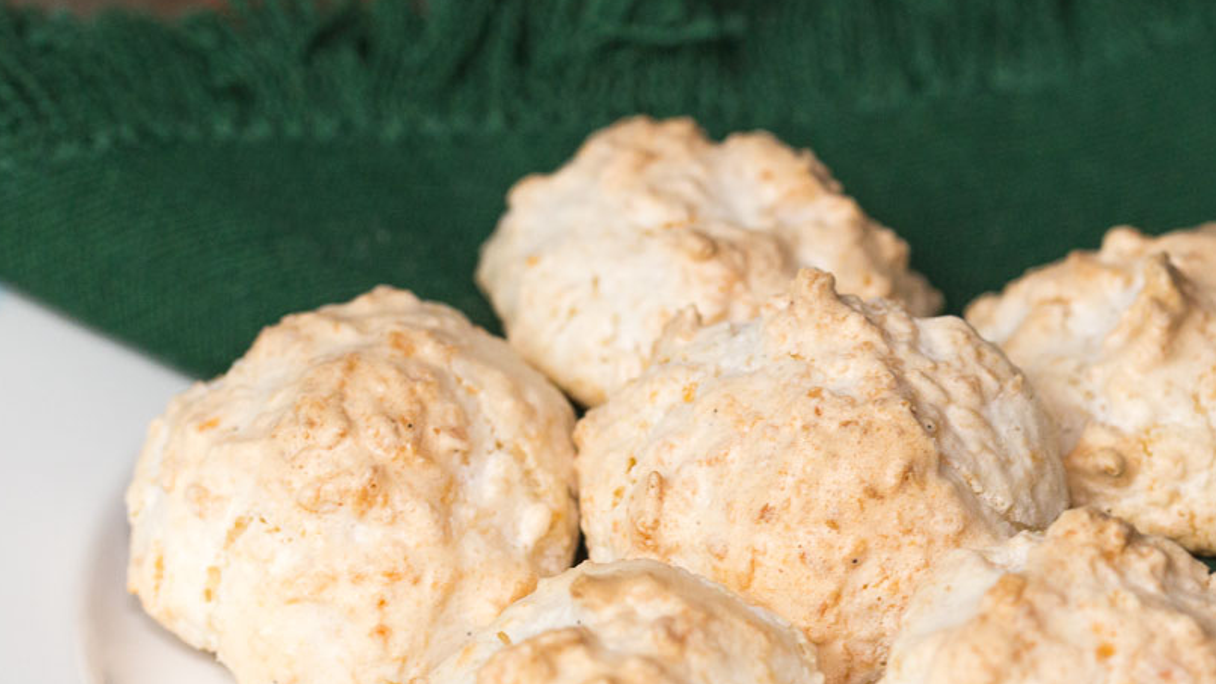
1. Estimate how far from the lens the cookie at (818, 465) is.
around 30.4 centimetres
